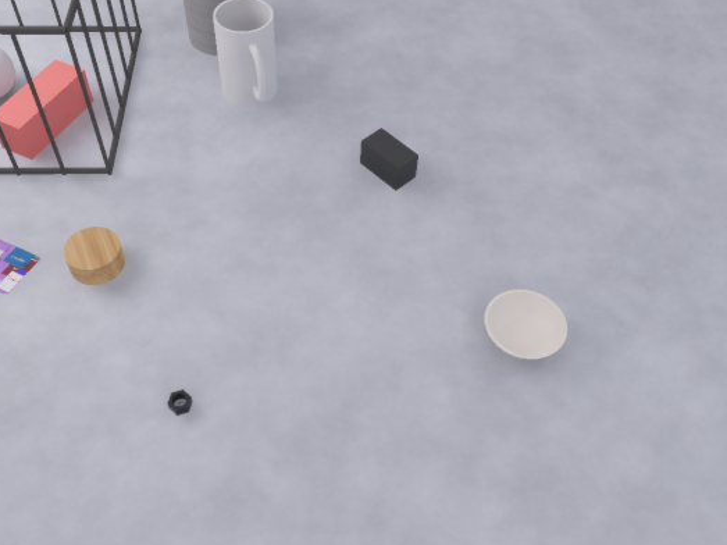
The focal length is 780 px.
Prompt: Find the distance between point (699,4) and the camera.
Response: 114 cm.

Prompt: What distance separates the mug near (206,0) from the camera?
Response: 96 cm.

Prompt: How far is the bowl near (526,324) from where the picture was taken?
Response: 78 cm.

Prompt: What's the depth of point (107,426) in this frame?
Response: 70 cm.

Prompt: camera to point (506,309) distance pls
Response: 79 cm.

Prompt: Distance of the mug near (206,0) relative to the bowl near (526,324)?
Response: 56 cm.

